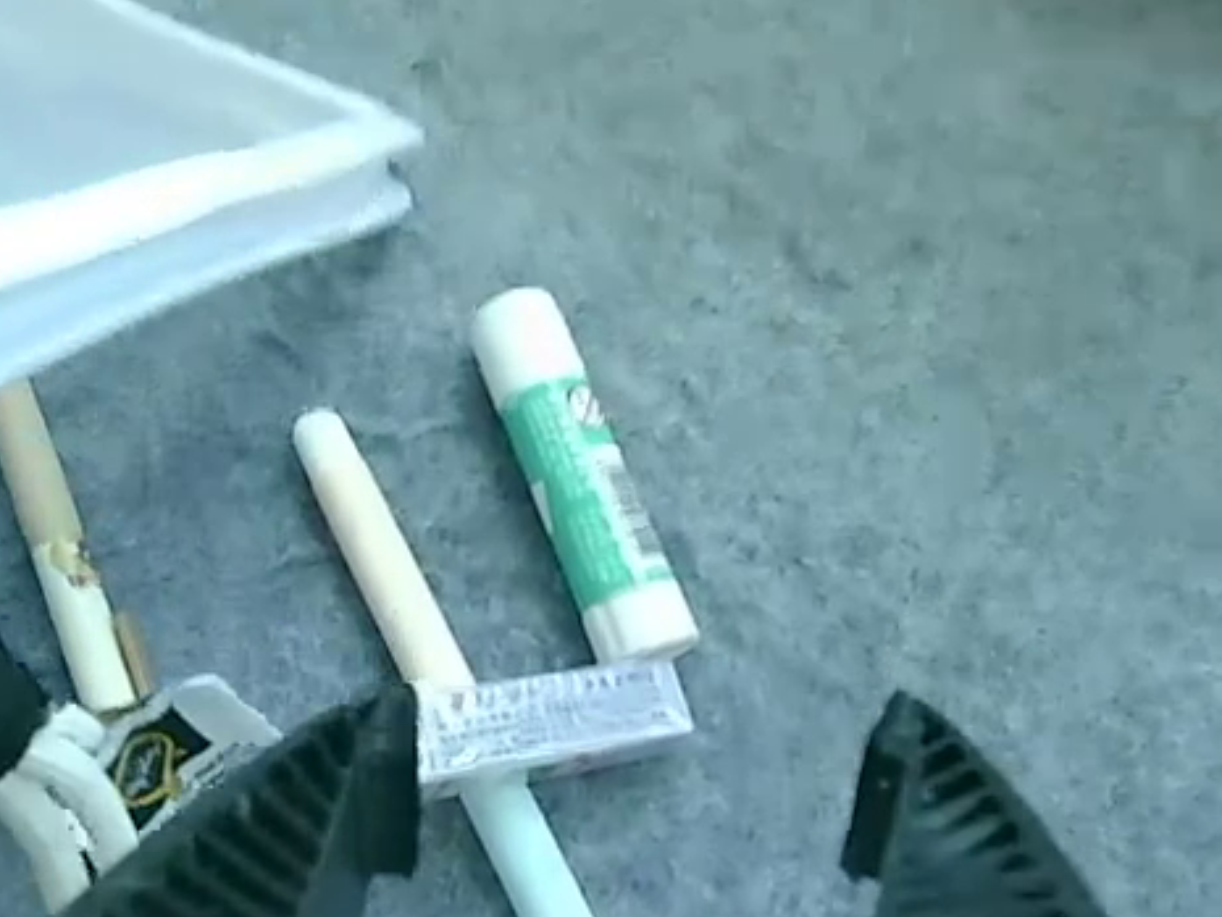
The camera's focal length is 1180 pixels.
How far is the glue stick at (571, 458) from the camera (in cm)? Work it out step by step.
True size ≈ 8.3 cm
Edge pixels: (503, 292), (652, 654)
Apparent size = √((652 − 503)² + (654 − 292)²) = 391 px
Depth = focal length × true size / apparent size = 1180 × 8.3 / 391 = 25.0 cm
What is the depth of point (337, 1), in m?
0.302
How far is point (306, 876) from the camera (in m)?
0.100
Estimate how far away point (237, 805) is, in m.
0.107
